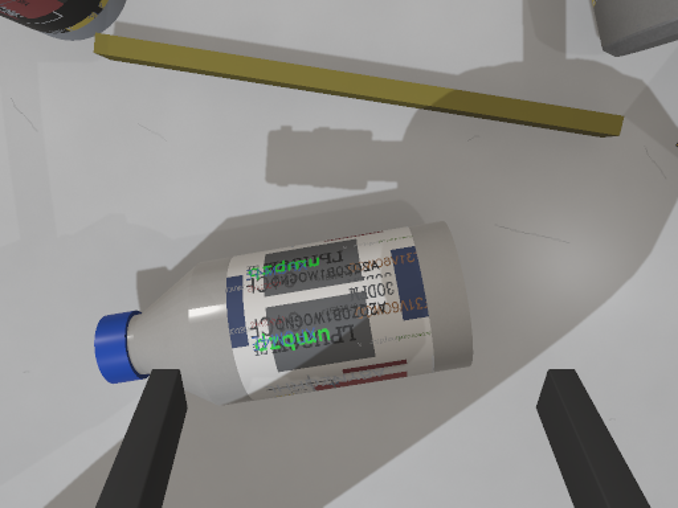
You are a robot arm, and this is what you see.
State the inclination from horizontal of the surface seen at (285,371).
~24 deg
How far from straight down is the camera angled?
~9 deg
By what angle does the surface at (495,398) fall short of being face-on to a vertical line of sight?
~0 deg
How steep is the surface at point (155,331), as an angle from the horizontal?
~40 deg
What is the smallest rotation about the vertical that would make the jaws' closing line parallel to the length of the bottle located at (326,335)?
~10 deg
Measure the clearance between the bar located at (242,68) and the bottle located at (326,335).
~48 mm
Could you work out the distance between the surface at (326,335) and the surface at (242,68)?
~118 mm
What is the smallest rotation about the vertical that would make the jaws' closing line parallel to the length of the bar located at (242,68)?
~8 deg
